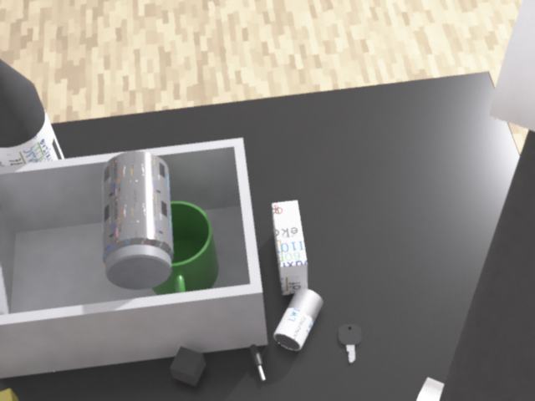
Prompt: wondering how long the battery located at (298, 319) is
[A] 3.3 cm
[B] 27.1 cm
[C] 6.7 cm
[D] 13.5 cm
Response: [C] 6.7 cm

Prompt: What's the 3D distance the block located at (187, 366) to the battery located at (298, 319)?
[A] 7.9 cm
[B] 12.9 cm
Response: [B] 12.9 cm

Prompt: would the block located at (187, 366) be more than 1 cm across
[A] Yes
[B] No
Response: [A] Yes

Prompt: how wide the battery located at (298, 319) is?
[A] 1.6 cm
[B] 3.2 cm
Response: [B] 3.2 cm

